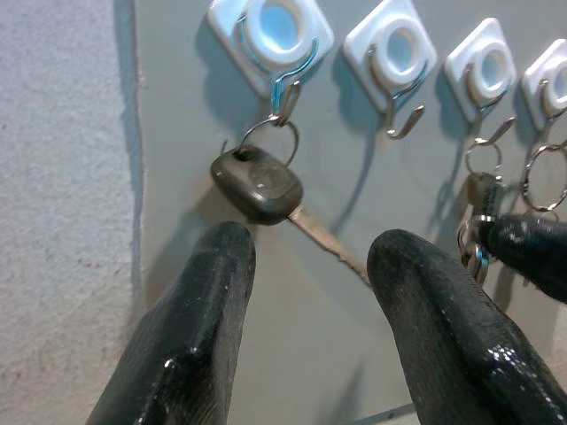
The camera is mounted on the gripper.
Operator: Which has the larger depth value, the black-headed key near (258, 185) or pixel (307, 382)?
Robot: pixel (307, 382)
Operator: For the log: distance between pixel (474, 337) and pixel (52, 233)? Answer in centimeters. A rough figure will do. Just the number.
Robot: 14
Operator: Distance, pixel (307, 382) to the black-headed key near (258, 185)? Answer in centimeters. A rough figure will do. Just the number.
Robot: 11
Operator: Of pixel (353, 104) and pixel (474, 337), which lies nearer to the camera?
Robot: pixel (474, 337)
Operator: Find the distance between pixel (389, 158) and pixel (128, 176). Answer in centimeters. A rough figure will do. Just the number.
Robot: 12
Operator: Would you say pixel (52, 233) lies more than 10 cm from where the camera is?
Robot: Yes
Operator: what is distance of pixel (128, 176) to the camera
Answer in centimeters. A rough figure will do. Just the number.
Robot: 14
Operator: Please tell me the depth of pixel (389, 158) as seen from the camera. Answer in centimeters. A rough figure will do. Just the number.
Robot: 18
